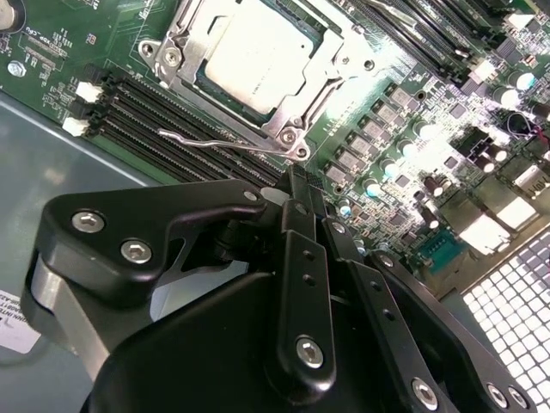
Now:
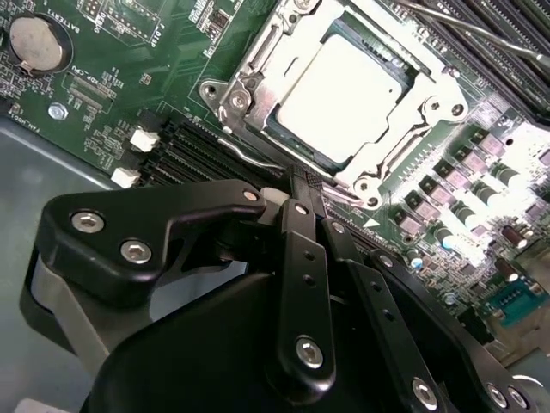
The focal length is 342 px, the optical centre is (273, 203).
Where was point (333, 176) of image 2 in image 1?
[260, 127]
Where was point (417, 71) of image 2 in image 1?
[325, 28]
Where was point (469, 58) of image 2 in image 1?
[373, 16]
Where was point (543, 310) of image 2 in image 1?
[464, 255]
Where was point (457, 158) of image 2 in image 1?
[374, 111]
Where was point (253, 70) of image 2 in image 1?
[180, 28]
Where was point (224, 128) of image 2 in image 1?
[161, 83]
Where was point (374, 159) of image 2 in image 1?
[296, 111]
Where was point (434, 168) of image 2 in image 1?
[354, 120]
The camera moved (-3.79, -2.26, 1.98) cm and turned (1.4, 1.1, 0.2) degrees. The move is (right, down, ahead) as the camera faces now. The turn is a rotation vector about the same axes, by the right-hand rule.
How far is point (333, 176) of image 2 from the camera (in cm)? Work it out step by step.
Match in image 1: (260, 127)
Lens distortion: small
With the camera's turn undone = (260, 127) rotated by (-1.4, -1.1, -0.2) degrees = (253, 136)
Parallax in x = 253 − 333 = -80 px
Pixels from centre = 253 − 273 = -20 px
Depth = (focal length × move right − pixels from centre × move ahead) / parallax = (342 × (-3.79) − (-20) × 1.98) / (-80) = (-1296.18 − (-39.6)) / (-80) = -1256.58 / (-80) = 15.7 cm
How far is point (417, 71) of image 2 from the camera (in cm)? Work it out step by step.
Match in image 1: (325, 28)
Lens distortion: small
With the camera's turn undone = (325, 28) rotated by (-1.4, -1.1, -0.2) degrees = (317, 39)
Parallax in x = 317 − 417 = -100 px
Pixels from centre = 317 − 273 = 44 px
Depth = (focal length × move right − pixels from centre × move ahead) / parallax = (342 × (-3.79) − 44 × 1.98) / (-100) = (-1296.18 − 87.12) / (-100) = -1383.3 / (-100) = 13.8 cm
